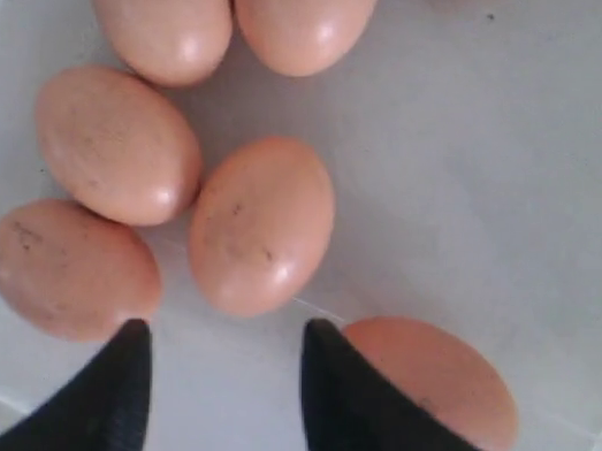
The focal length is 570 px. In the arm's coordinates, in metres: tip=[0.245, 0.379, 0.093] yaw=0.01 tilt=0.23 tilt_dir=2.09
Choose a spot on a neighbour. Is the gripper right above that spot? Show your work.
Neighbour: at (120, 147)
Where the gripper would land: (244, 296)
Offset right in the picture ≈ -0.037 m
Offset up in the picture ≈ 0.042 m
Picture right, in the arm's axes = (cos(yaw), sin(yaw)) = (cos(0.01), sin(0.01)) = (1.000, 0.010)
Picture up, in the arm's axes = (-sin(yaw), cos(yaw)) = (-0.010, 1.000)
Move = offset right × picture right + offset up × picture up = -0.037 × (1.000, 0.010) + 0.042 × (-0.010, 1.000) = (-0.037, 0.042) m
Target = tip + move = (0.245, 0.379) + (-0.037, 0.042) = (0.208, 0.421) m
Length of the move = √((-0.037)² + 0.042²) = 0.056 m
Lined up (within 0.02 m)? 0.056 ≥ 0.02, so no
